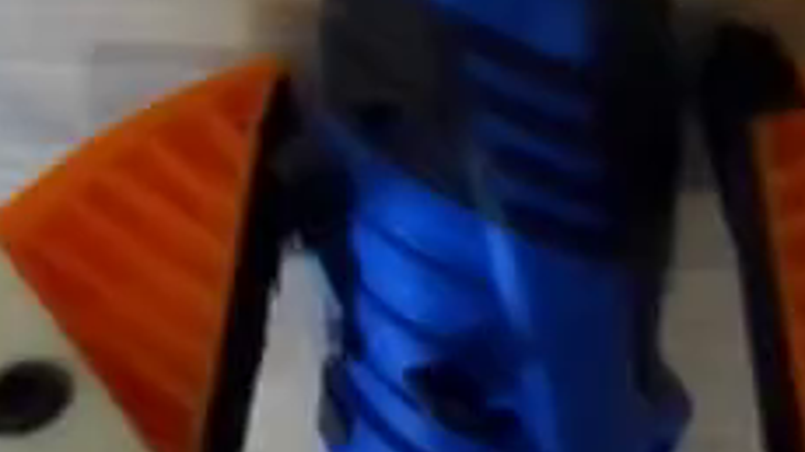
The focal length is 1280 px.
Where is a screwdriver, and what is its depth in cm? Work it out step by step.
Position in the image: (477, 131)
Endpoints: (293, 150), (677, 114)
Size in pixels = sqrt((677 - 293)**2 + (150 - 114)**2) = 386 px
Physical size ~ 5.7 cm
Distance from the camera = focal length * physical size / size in pixels = 1280 * 5.7 / 386 = 18.9 cm
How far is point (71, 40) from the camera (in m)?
0.20
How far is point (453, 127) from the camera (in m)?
0.18
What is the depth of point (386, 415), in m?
0.20
